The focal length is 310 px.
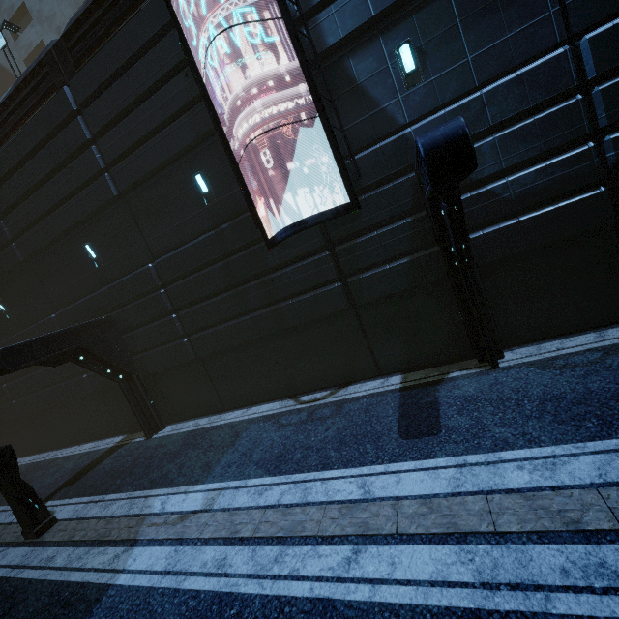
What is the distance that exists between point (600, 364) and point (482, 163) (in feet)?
15.6

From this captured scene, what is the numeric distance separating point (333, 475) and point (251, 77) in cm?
951

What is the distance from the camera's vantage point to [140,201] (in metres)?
10.2

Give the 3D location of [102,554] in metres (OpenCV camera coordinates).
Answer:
(-4.29, 5.07, 6.39)

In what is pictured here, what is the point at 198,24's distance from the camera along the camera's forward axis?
313 inches

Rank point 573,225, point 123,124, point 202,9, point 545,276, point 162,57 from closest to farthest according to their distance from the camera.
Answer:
point 573,225 < point 545,276 < point 202,9 < point 162,57 < point 123,124

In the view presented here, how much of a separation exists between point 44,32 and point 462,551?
41.0m

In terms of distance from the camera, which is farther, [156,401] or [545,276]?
[156,401]

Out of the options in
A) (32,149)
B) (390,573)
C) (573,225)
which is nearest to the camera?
(390,573)

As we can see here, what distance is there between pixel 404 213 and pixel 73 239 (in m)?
11.8

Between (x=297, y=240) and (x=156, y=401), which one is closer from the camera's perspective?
(x=297, y=240)

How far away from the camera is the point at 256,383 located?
10.7 metres

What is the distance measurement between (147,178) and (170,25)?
13.2ft

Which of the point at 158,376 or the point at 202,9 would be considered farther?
the point at 158,376

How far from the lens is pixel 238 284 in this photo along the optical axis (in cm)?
990

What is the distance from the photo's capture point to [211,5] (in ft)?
25.4

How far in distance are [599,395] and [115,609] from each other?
872 cm

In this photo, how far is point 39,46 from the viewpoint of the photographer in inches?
1031

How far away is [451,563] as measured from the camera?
3699mm

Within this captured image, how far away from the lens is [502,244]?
282 inches

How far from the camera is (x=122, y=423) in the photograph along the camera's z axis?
13602mm

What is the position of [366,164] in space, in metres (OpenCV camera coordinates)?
(1.39, -3.56, 7.62)

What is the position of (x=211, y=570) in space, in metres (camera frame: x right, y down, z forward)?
(-1.57, 4.17, 4.96)
